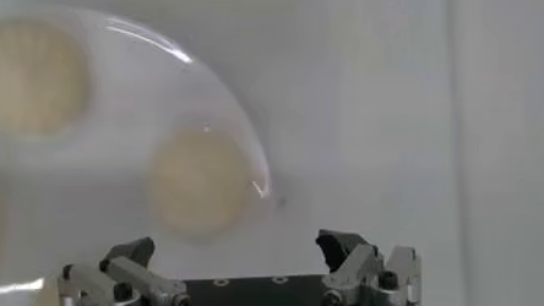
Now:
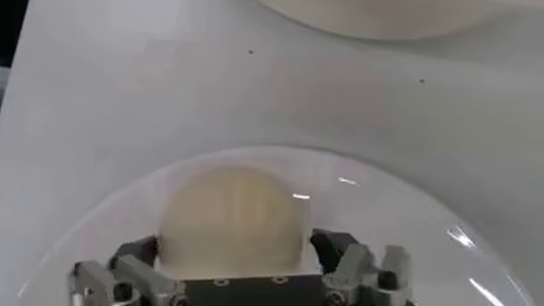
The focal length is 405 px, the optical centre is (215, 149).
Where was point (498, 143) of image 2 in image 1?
[228, 18]
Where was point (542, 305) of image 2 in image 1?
[260, 121]
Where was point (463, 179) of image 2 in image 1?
[207, 42]
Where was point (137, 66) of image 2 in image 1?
out of view
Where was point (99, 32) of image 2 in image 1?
out of view
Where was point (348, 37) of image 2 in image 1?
out of view
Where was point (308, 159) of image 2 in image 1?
[91, 21]
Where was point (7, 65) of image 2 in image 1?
out of view
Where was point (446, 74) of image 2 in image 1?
out of view
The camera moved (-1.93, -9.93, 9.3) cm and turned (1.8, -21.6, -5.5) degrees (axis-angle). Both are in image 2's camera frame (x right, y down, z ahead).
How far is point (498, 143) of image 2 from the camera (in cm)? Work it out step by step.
Same point in image 1: (228, 18)
Lens distortion: small
With the camera's turn undone = (228, 18) rotated by (-1.8, 21.6, 5.5) degrees = (403, 30)
Parallax in y = 30 - 143 = -113 px
Pixels from centre = 30 - 149 = -119 px
Depth = (focal length · move down - pixels from centre · move ahead) / parallax = (405 · (-9.93) - (-119) · 9.3) / (-113) = (-4021.65 - (-1106.7)) / (-113) = -2914.95 / (-113) = 25.8 cm
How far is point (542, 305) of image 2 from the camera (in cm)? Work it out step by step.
Same point in image 1: (260, 121)
Lens distortion: small
With the camera's turn undone = (260, 121) rotated by (-1.8, 21.6, 5.5) degrees = (432, 144)
Parallax in y = 144 - 305 = -161 px
Pixels from centre = 144 - 149 = -5 px
Depth = (focal length · move down - pixels from centre · move ahead) / parallax = (405 · (-9.93) - (-5) · 9.3) / (-161) = (-4021.65 - (-46.5)) / (-161) = -3975.15 / (-161) = 24.7 cm
